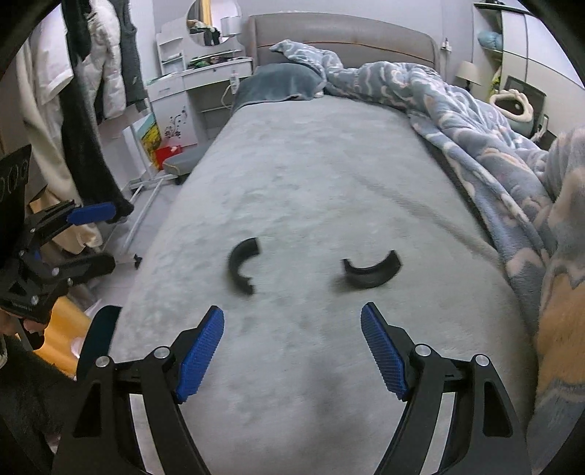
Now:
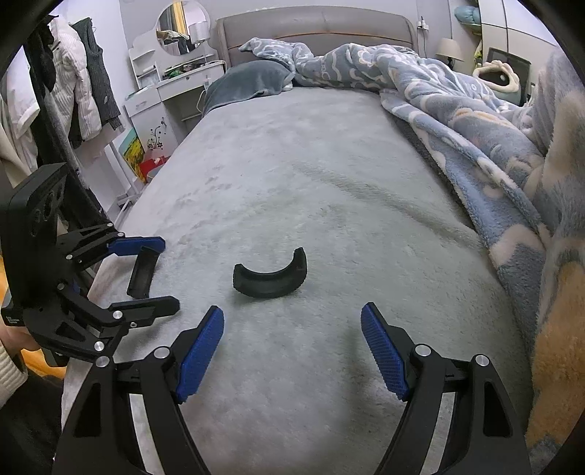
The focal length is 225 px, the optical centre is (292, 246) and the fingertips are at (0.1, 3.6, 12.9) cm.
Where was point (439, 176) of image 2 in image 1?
[468, 202]
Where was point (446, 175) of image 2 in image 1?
[474, 203]
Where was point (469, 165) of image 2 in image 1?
[494, 198]
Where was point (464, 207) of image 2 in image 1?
[488, 231]
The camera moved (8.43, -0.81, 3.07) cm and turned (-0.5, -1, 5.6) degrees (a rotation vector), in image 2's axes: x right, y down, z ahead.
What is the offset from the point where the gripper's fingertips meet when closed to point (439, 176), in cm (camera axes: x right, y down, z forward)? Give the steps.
Same point in image 1: (468, 202)
Lens distortion: too large to triangulate
Estimated depth ~ 23.0 cm
Right of the camera ~ 18.7 cm
Down from the camera ~ -8.9 cm
From the fingertips = (right, down, depth) - fingertips = (18.7, -8.9, 23.0) - (0.1, 3.6, 12.9) = (18.6, -12.5, 10.1) cm
Would closing now pinch that exact spot? no
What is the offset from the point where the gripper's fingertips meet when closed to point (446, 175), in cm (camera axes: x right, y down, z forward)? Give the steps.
Same point in image 1: (474, 203)
Lens distortion: too large to triangulate
Estimated depth ~ 21.0 cm
Right of the camera ~ 18.2 cm
Down from the camera ~ -8.4 cm
From the fingertips = (right, down, depth) - fingertips = (18.2, -8.4, 21.0) - (0.1, 3.6, 12.9) = (18.1, -12.0, 8.1) cm
Would closing now pinch that exact spot? no
